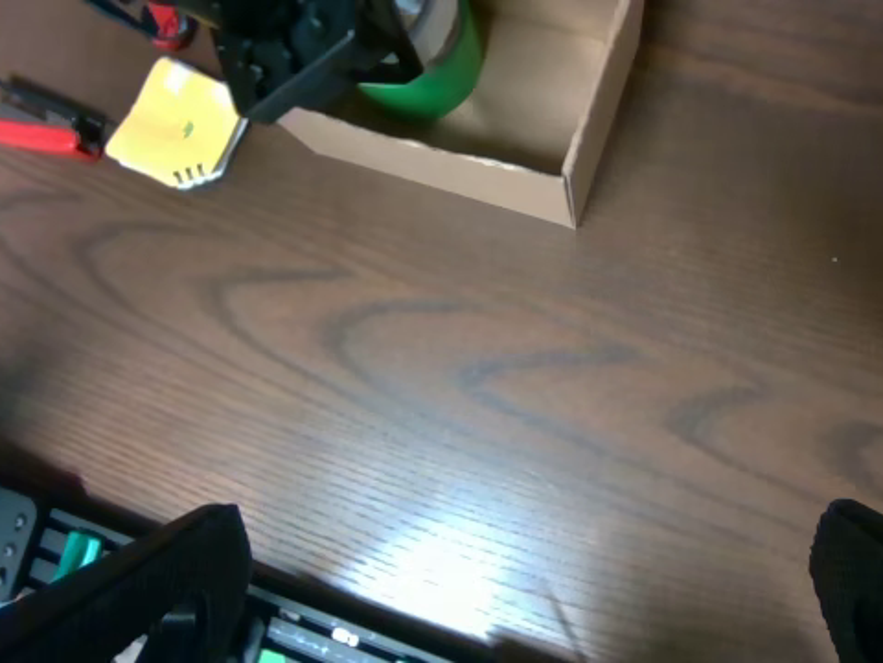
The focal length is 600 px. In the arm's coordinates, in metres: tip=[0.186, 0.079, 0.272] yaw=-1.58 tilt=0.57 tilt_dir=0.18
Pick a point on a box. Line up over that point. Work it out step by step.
Box: at (492, 131)
Where the gripper would land: (582, 443)
Offset right in the image ~ -0.060 m
Offset up in the image ~ 0.205 m
Image right, in the arm's axes = (cos(yaw), sin(yaw)) = (cos(-1.58), sin(-1.58)) = (-0.009, -1.000)
Image up, in the arm's axes = (-sin(yaw), cos(yaw)) = (1.000, -0.009)
Move = offset right * image right + offset up * image up = -0.060 * (-0.009, -1.000) + 0.205 * (1.000, -0.009) = (0.206, 0.058) m
New position = tip + move = (0.186, 0.079) + (0.206, 0.058) = (0.392, 0.137) m
Length of the move = sqrt(0.206**2 + 0.058**2) = 0.214 m
Already lined up (within 0.02 m)? 0.214 >= 0.02, so no
